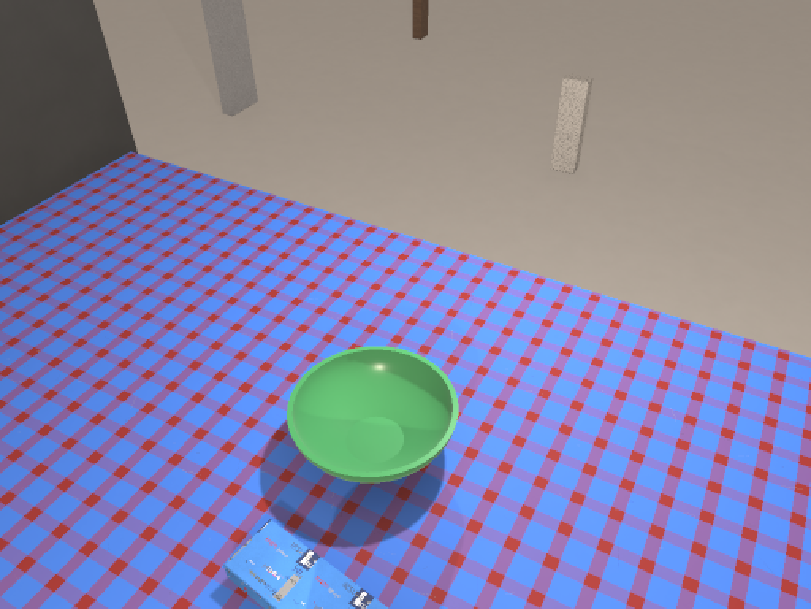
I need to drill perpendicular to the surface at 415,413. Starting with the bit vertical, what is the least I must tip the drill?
36°
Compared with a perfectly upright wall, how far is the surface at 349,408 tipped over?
56°
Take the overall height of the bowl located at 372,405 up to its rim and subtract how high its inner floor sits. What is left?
0.046 m
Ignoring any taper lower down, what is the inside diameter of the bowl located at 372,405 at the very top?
0.140 m
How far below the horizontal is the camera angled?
40°
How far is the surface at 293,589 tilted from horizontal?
0°
